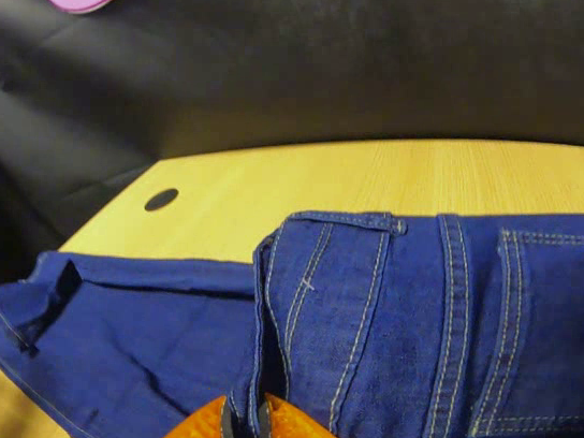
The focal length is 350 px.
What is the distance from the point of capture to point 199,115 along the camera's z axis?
46.4 centimetres

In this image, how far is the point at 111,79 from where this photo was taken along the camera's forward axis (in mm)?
441

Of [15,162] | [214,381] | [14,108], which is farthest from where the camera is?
[15,162]

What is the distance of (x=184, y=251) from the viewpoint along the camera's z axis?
32.9cm

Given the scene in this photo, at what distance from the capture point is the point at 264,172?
423 millimetres

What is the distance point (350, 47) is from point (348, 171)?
0.16m

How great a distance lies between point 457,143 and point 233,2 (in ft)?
1.05

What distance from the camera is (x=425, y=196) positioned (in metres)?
0.31

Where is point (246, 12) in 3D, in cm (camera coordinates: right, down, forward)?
(-4.1, -27.6, 33.3)

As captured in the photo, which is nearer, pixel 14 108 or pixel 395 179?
pixel 395 179

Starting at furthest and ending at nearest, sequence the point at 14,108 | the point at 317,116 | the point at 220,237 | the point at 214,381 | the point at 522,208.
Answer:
the point at 14,108, the point at 317,116, the point at 220,237, the point at 522,208, the point at 214,381

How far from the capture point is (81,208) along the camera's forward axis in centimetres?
67.7

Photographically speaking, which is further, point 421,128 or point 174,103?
point 174,103

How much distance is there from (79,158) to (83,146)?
41 millimetres

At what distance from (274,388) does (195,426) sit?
0.04 m

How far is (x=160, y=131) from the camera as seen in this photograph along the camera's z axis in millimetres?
500

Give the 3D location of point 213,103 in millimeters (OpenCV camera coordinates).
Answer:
(-103, -183, 444)

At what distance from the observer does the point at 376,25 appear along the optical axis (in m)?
0.31

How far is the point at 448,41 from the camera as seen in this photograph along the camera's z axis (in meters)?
0.29

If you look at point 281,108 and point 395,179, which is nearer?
point 395,179

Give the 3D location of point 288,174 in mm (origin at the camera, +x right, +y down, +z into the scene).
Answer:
(-4, -60, 408)

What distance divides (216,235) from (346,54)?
10.59 inches

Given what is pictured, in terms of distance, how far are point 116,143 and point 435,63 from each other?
0.51 meters
